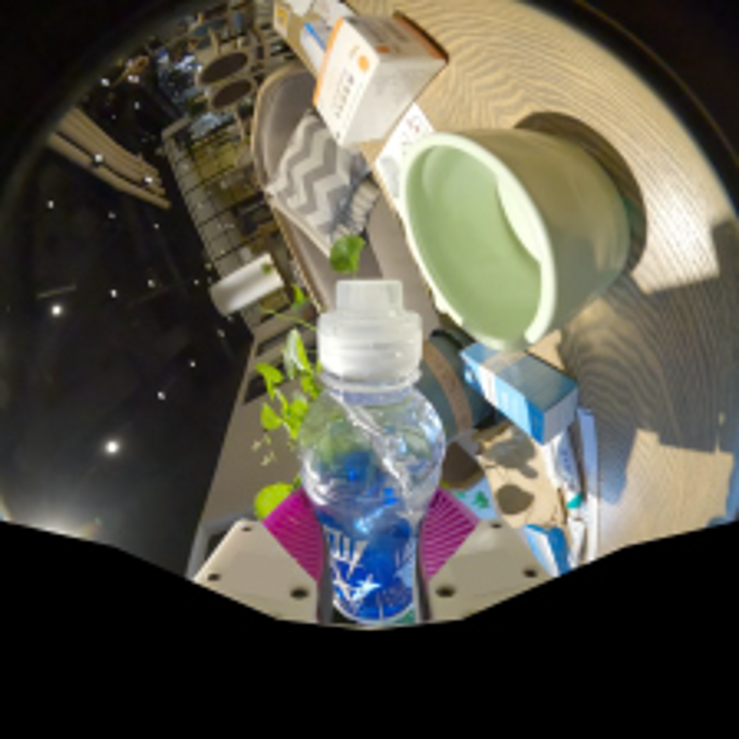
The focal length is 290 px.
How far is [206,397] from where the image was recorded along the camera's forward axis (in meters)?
3.355

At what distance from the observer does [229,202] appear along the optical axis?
4.655m

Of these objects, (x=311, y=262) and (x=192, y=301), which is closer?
(x=311, y=262)

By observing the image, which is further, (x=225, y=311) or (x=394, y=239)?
(x=225, y=311)

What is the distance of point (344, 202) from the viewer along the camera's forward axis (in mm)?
897

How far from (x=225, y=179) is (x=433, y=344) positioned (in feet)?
21.000

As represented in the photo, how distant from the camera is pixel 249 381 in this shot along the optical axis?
4.243 m

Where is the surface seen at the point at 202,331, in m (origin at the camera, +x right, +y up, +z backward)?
(-2.921, 0.631, -4.365)

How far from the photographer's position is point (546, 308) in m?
0.079

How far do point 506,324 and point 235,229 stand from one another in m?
6.246

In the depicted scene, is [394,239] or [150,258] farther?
[150,258]

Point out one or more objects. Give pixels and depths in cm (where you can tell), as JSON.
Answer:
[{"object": "pale green cup", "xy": [496, 225], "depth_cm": 14.0}, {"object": "woven round mat", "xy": [608, 150]}, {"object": "clear plastic water bottle", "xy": [371, 463]}, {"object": "small leafy plant", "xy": [298, 397]}, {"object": "grey-and-white patterned box", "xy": [305, 166], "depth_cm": 83.1}]

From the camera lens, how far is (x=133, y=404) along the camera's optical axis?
80.47 inches

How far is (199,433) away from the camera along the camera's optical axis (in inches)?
104.06

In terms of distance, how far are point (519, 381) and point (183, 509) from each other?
2.383m

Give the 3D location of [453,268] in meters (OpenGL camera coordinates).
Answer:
(0.045, 0.054, -0.147)

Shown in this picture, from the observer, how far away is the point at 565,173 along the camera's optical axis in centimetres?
6.6

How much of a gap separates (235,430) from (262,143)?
2818 millimetres
